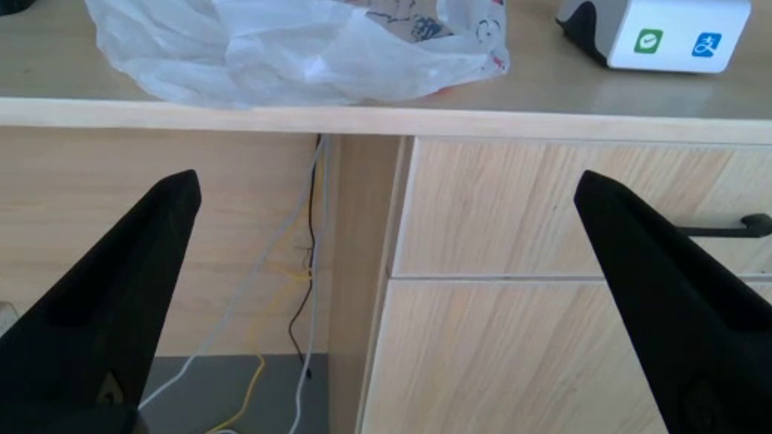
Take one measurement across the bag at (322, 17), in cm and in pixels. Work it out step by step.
Real size ≈ 28.9 cm
Opposite edges: (92, 17), (505, 17)
Size in the image = 505 - 92 = 413 px
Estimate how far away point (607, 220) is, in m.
0.111
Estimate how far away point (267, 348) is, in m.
1.148
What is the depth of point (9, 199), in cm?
87.2
